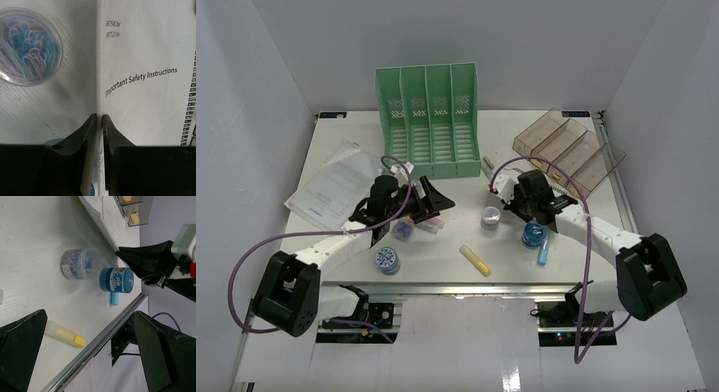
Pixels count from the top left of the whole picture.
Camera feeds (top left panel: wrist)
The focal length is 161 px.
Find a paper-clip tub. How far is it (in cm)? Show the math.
Position in the image: (20, 45)
Opposite edges: (5, 80), (35, 12)
Span in pixels = √((35 - 5)² + (80 - 12)²) = 74 px
Actual span ≈ 5.8 cm
Depth = focal length × actual span / span in pixels = 161 × 5.8 / 74 = 12.6 cm
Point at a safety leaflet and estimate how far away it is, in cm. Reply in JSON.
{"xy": [147, 61], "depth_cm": 21.7}
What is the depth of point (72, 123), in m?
0.207
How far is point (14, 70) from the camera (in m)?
0.129
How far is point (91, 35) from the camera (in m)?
0.186
